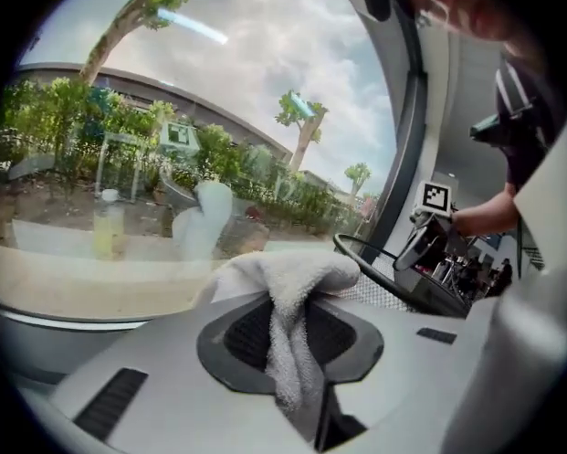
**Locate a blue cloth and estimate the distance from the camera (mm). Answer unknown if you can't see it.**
unknown

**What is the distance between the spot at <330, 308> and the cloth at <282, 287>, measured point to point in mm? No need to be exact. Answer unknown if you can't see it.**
34

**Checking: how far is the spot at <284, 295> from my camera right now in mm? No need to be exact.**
86

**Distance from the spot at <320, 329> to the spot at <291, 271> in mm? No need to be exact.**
43

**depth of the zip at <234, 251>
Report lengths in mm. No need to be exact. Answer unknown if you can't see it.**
unknown

